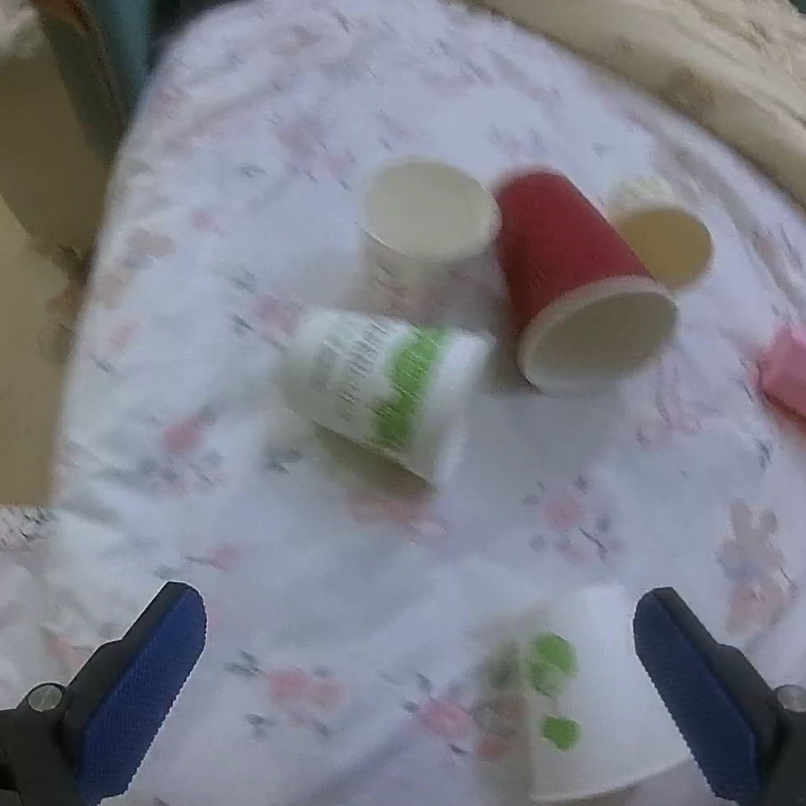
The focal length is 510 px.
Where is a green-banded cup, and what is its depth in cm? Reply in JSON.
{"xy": [383, 382], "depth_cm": 20.5}
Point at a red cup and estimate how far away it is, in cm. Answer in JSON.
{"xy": [580, 279], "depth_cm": 21.4}
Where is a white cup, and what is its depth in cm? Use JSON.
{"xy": [428, 234], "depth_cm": 22.5}
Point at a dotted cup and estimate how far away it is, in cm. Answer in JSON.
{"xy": [659, 234], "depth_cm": 26.8}
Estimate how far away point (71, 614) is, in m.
0.19
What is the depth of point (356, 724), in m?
0.20
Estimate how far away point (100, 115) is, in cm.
34.8
